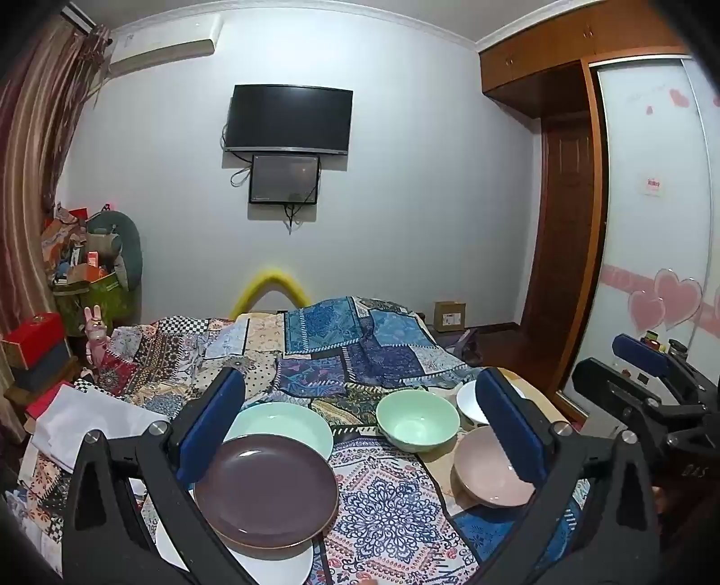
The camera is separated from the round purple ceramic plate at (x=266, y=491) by 290 millimeters.
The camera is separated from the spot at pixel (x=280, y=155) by 1374 millimeters.
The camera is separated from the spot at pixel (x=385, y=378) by 663 millimeters.
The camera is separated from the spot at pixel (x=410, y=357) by 750 millimeters.
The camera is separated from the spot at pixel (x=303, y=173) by 1441 millimeters.
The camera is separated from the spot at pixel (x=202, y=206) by 1386 millimeters.
